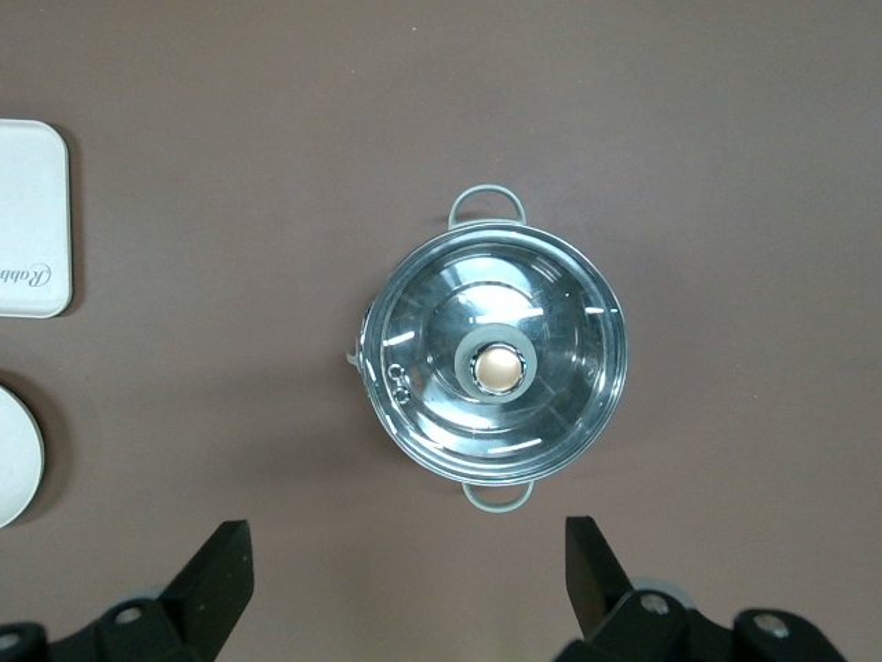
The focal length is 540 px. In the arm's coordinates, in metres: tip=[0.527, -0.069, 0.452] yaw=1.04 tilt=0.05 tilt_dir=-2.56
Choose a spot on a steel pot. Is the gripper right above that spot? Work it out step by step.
Steel pot: pixel (491, 355)
Where the gripper would land: (446, 352)
Offset right in the picture ~ 0.040 m
Offset up in the picture ~ 0.017 m
Picture right, in the arm's axes = (cos(yaw), sin(yaw)) = (cos(1.04), sin(1.04)) = (0.506, 0.862)
Picture up, in the arm's axes = (-sin(yaw), cos(yaw)) = (-0.862, 0.506)
Move = offset right * picture right + offset up * picture up = 0.040 * (0.506, 0.862) + 0.017 * (-0.862, 0.506) = (0.006, 0.043) m
Target = tip + move = (0.527, -0.069) + (0.006, 0.043) = (0.533, -0.026) m
Length of the move = sqrt(0.006**2 + 0.043**2) = 0.043 m
Lined up (within 0.02 m)? 0.043 >= 0.02, so no
